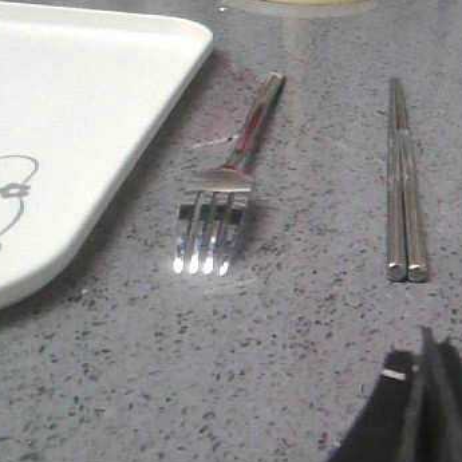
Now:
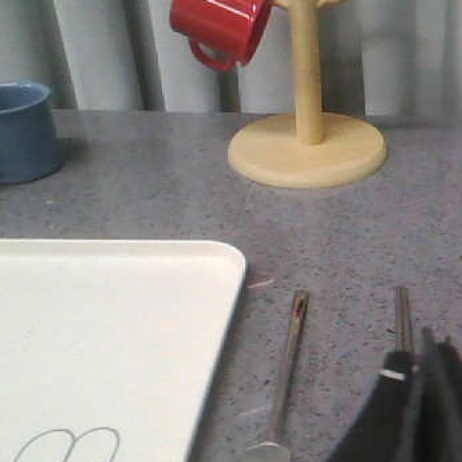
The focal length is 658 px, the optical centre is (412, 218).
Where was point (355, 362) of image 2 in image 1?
[339, 132]
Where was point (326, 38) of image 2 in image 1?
out of view
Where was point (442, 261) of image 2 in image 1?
[444, 66]
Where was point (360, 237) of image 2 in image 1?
[350, 42]
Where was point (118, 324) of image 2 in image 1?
[52, 79]
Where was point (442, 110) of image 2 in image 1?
out of view
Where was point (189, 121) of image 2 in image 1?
out of view
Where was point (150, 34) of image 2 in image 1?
out of view
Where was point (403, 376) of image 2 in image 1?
on the gripper
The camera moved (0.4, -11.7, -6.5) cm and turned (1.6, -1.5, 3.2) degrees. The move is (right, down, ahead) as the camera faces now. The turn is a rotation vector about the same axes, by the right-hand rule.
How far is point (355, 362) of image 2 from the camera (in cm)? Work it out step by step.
In image 1: (339, 132)
Lens distortion: small
Corrected for the turn = (339, 132) rotated by (-1.6, 1.5, -3.2) degrees = (352, 155)
Shift in y = 155 - 362 = -207 px
Pixels from centre = 155 - 218 = -63 px
Depth = (focal length * move down - pixels from centre * move ahead) / shift = (658 * (-11.7) - (-63) * (-6.5)) / (-207) = (-7698.6 - 409.5) / (-207) = -8108.1 / (-207) = 39.2 cm
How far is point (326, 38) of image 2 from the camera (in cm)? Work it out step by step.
In image 1: out of view, so can't triangulate
Depth by eye: about 70.0 cm
